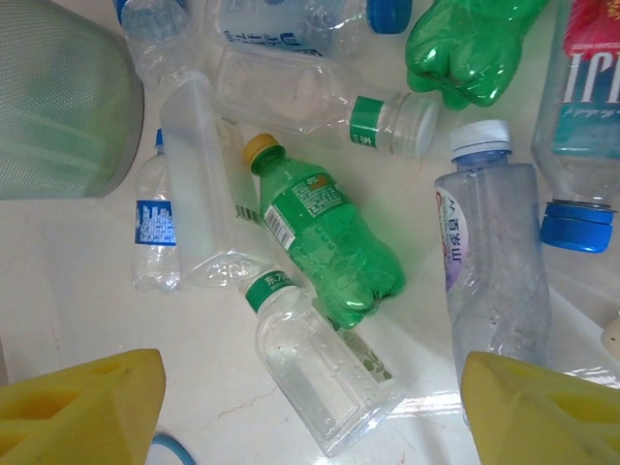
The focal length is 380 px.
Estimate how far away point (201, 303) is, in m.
0.396
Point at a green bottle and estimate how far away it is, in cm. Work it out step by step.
Location: (329, 237)
Edge pixels: (283, 246), (351, 201)
Size in pixels = √((351 − 283)² + (246 − 201)²) = 82 px
Actual size ≈ 5.6 cm
Distance = focal length × actual size ÷ size in pixels = 380 × 5.6 ÷ 82 = 26.0 cm
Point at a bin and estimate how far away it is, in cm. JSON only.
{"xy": [58, 97], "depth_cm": 35.4}
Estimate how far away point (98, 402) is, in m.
0.067
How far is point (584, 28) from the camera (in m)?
0.177
